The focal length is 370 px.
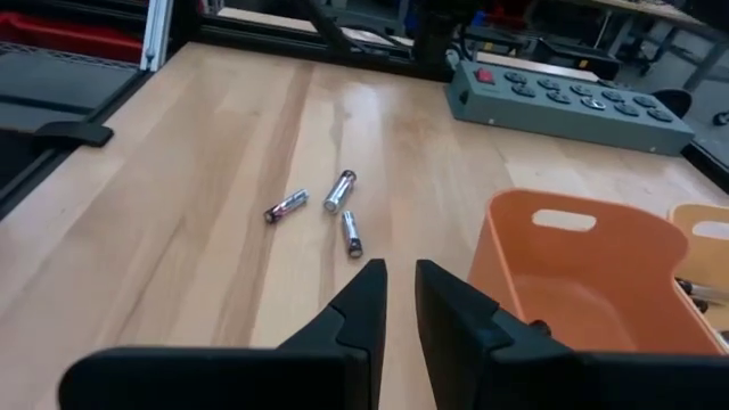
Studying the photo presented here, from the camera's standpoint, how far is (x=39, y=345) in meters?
0.20

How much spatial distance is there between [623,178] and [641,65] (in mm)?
4095

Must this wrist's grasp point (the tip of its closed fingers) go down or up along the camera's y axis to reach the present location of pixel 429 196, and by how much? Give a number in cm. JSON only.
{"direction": "up", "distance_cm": 2.9}

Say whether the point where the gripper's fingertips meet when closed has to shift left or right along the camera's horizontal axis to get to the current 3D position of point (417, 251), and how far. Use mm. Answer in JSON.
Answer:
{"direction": "right", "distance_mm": 30}

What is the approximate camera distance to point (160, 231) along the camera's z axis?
0.879 ft

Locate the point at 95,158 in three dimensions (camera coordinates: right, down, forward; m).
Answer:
(-0.232, -0.041, 0.312)

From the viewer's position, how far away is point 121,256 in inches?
9.69

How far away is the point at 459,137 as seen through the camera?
45.0 centimetres

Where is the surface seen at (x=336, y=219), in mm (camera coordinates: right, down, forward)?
(-25, 10, 308)

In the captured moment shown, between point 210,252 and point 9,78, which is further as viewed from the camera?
point 9,78

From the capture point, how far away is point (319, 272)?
0.871ft

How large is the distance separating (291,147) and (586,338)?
300 millimetres

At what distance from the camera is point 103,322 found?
0.695 ft

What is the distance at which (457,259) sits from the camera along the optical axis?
11.73 inches

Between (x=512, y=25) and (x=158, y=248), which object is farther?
(x=512, y=25)

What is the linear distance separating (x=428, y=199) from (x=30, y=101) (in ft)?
6.29

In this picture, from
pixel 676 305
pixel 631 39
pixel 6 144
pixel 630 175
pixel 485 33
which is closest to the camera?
pixel 676 305

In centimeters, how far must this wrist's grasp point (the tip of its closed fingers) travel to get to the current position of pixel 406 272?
17.4

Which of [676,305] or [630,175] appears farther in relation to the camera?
[630,175]

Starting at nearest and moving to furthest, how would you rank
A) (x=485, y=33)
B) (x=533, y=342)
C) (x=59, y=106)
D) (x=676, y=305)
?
(x=533, y=342)
(x=676, y=305)
(x=59, y=106)
(x=485, y=33)

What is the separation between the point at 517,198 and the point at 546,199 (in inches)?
0.78

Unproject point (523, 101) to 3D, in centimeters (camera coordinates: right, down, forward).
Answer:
(19.9, -13.3, 46.5)

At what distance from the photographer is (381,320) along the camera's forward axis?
0.07 m

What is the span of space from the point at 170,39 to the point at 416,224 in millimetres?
407

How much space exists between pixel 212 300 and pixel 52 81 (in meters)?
1.97

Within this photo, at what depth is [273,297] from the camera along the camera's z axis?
0.799 ft

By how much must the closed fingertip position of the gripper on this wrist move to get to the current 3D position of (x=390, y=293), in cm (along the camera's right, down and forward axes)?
(0.6, 4.3, 15.3)
